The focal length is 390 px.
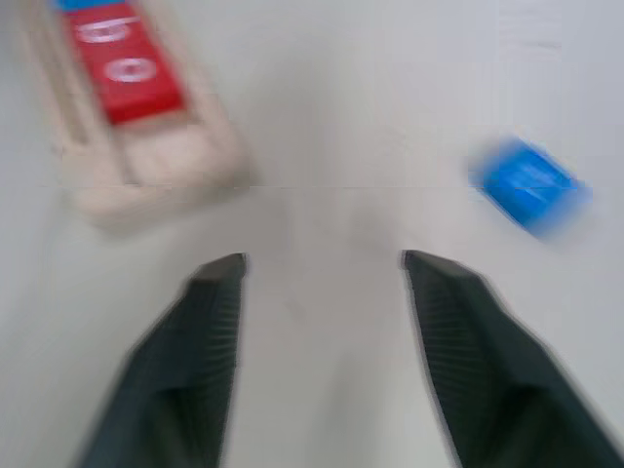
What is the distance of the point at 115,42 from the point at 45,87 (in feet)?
0.10

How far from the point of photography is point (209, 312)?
69 mm

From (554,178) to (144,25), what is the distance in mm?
170

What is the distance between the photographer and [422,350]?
90 millimetres

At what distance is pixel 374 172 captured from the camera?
15.6 centimetres

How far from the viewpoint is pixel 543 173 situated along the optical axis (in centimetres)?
14.5

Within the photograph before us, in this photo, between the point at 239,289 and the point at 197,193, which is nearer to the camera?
the point at 239,289

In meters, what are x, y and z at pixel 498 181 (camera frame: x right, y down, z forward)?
(0.075, -0.020, 0.148)

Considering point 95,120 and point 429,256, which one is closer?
point 429,256

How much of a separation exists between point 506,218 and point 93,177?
15.3cm

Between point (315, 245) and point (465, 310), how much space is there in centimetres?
7.2

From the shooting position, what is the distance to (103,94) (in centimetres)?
13.6

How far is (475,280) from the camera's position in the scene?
77 mm

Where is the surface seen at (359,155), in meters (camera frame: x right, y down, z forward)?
(0.022, -0.032, 0.158)

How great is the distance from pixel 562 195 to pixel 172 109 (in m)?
0.15

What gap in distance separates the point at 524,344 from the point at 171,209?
0.11m

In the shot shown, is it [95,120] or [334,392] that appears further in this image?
[95,120]

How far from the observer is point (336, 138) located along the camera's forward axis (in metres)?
0.16

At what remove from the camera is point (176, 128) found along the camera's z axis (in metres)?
0.14

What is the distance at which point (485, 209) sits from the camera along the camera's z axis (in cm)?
15.3

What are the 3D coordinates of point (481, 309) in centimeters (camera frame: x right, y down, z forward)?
(3.2, 1.4, 6.9)
